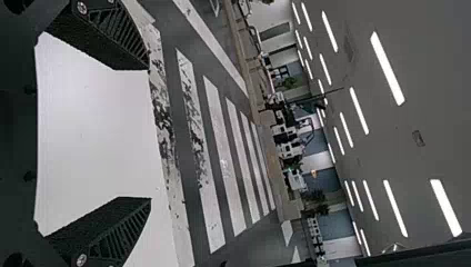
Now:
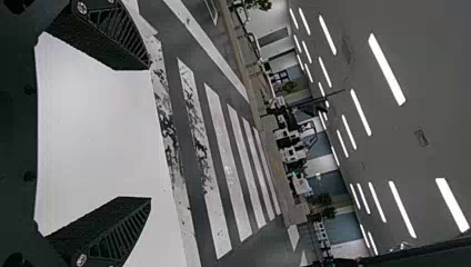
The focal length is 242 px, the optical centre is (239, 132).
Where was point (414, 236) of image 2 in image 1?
[406, 235]
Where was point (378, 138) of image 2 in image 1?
[375, 137]
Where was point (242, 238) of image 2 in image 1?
[236, 233]
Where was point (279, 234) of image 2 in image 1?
[273, 229]
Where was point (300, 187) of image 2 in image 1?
[295, 183]
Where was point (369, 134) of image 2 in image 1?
[366, 132]
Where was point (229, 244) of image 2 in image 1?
[223, 238]
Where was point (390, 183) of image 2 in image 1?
[385, 182]
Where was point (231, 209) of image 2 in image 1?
[226, 203]
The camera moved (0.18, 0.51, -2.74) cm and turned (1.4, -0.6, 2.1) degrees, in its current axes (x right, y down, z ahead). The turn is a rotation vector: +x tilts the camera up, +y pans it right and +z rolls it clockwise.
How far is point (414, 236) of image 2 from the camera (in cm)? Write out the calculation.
Match in image 1: (406, 235)
Lens distortion: small
Corrected for the turn = (406, 235) rotated by (-1.4, 0.6, -2.1) degrees = (415, 236)
Parallax in x = 415 - 414 = 1 px, too small to triangulate
Estimated depth: about 511.5 cm
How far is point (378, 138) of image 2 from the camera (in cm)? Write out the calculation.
Match in image 1: (375, 137)
Lens distortion: small
Corrected for the turn = (375, 137) rotated by (-1.4, 0.6, -2.1) degrees = (379, 138)
Parallax in x = 379 - 378 = 1 px, too small to triangulate
Estimated depth: about 552.9 cm
